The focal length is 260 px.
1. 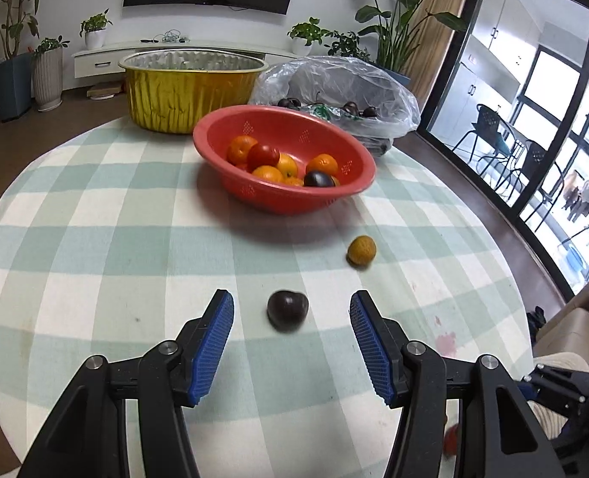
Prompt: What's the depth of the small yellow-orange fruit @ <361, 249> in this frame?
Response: Approx. 23.0 cm

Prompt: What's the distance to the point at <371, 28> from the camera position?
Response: Approx. 170.7 cm

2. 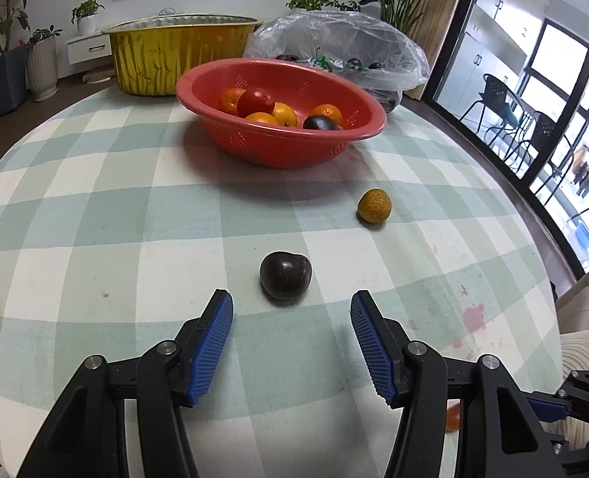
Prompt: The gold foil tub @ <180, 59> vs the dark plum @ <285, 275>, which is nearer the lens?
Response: The dark plum

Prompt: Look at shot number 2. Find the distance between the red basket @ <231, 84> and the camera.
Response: Approx. 25.7 cm

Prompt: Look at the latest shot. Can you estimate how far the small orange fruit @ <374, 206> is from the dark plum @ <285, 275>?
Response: Approx. 9.3 cm

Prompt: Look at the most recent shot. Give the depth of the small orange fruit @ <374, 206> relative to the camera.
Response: Approx. 18.9 cm

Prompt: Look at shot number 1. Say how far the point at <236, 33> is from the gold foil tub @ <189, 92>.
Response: Approx. 207.7 cm

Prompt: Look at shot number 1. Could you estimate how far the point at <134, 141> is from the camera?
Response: Approx. 29.5 cm

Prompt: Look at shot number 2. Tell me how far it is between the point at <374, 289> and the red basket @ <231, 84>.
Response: Approx. 25.9 cm

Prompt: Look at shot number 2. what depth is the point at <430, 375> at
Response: Approx. 6.4 cm

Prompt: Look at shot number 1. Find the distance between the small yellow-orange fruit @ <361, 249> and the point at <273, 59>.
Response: Approx. 200.8 cm

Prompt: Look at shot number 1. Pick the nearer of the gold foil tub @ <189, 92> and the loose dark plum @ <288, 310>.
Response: The loose dark plum

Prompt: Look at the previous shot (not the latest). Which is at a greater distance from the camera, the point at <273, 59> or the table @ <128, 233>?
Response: The point at <273, 59>

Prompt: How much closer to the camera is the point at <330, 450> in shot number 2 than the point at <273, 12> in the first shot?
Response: 146.1 cm

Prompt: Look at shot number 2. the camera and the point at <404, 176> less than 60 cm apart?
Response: Yep

